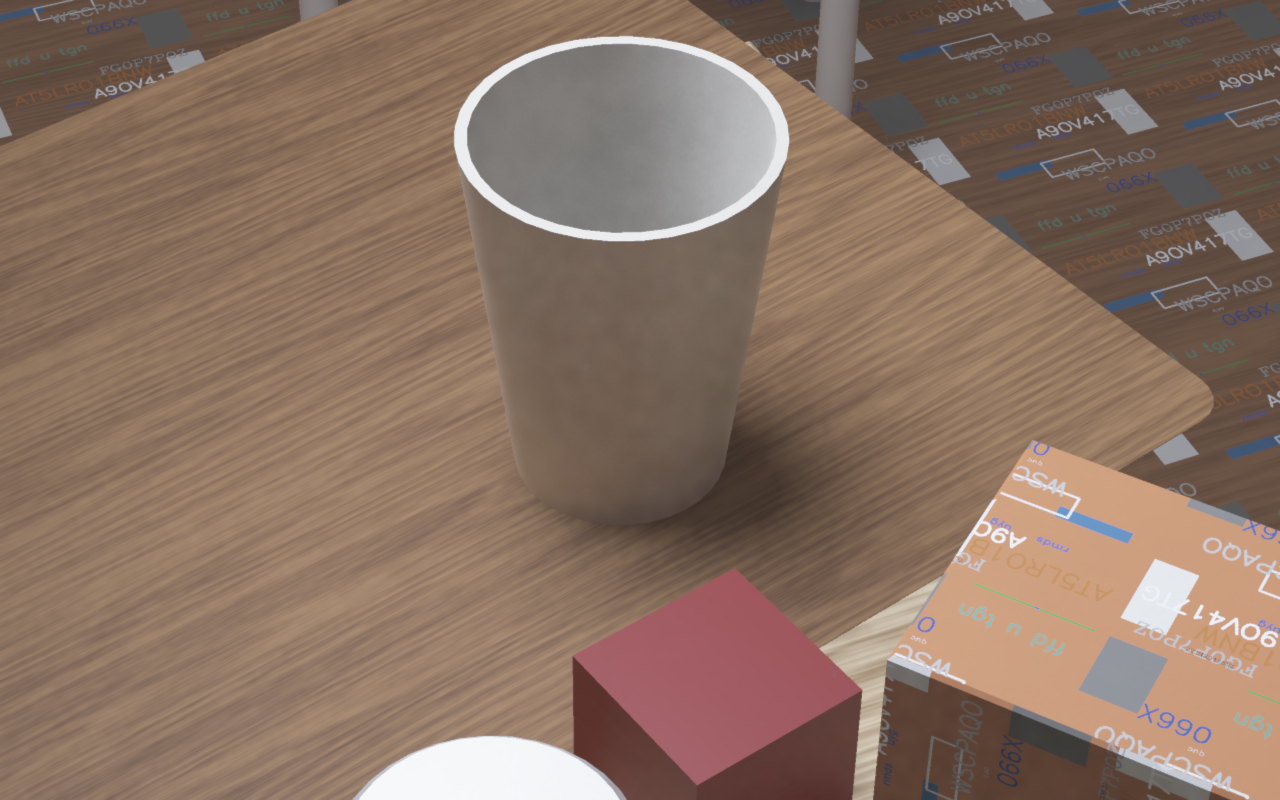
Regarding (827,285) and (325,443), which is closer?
(325,443)

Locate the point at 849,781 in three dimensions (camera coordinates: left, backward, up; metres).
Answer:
(-0.049, -0.653, -0.089)

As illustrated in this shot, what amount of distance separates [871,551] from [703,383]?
0.067 metres

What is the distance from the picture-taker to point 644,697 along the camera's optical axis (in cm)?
63.1

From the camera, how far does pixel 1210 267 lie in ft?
7.292

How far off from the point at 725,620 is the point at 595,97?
5.93 inches

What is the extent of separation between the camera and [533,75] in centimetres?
70.9

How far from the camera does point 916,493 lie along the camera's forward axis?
746 mm

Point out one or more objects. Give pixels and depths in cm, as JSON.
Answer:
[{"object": "cup", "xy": [620, 308], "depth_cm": 67.3}]

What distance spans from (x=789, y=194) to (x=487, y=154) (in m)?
0.157

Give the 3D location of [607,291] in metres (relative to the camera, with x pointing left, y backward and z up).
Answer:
(0.008, -0.668, 0.026)

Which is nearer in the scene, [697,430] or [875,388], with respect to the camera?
[697,430]

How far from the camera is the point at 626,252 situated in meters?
0.658

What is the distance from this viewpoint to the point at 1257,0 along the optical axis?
2.492 m

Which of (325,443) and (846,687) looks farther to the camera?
(325,443)

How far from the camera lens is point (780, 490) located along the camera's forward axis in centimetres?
74.6

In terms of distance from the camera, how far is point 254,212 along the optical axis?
83.0cm

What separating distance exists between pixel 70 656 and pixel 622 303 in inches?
6.51
